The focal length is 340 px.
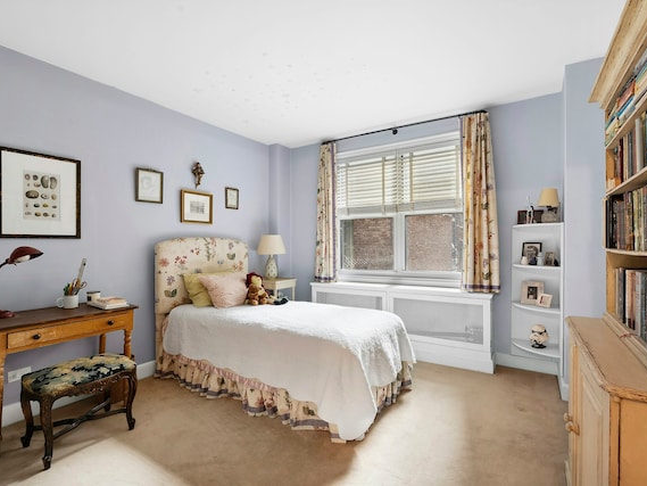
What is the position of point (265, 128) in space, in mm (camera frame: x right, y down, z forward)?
(-693, -1373, 4018)

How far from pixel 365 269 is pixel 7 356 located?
11.4 ft

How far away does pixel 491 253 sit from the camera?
3.35 meters

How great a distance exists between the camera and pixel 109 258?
2969mm

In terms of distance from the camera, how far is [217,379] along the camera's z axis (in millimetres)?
2789

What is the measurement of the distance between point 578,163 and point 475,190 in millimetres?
926

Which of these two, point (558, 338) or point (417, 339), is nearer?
point (558, 338)

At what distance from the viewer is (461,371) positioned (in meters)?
3.33

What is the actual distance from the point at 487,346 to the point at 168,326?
309 cm

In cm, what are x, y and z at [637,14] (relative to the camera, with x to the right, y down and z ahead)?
(107, -78, 113)

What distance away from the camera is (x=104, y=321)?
2461mm

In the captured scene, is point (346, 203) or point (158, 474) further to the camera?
point (346, 203)

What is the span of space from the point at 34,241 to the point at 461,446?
3310 millimetres

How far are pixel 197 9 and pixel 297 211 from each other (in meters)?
2.98

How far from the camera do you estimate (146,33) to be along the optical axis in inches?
88.1

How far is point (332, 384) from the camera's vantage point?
2154 millimetres

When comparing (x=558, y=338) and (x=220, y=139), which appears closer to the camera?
(x=558, y=338)

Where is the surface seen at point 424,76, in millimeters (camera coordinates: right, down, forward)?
(854, -1400, 2823)

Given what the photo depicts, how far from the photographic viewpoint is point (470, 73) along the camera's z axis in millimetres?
2779

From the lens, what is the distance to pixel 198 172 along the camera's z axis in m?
3.67

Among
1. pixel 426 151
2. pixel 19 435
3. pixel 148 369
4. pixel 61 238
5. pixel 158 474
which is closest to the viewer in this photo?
pixel 158 474

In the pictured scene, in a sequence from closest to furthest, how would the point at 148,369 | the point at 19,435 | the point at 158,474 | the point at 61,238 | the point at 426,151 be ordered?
the point at 158,474 → the point at 19,435 → the point at 61,238 → the point at 148,369 → the point at 426,151

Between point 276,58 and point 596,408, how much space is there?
2.71m
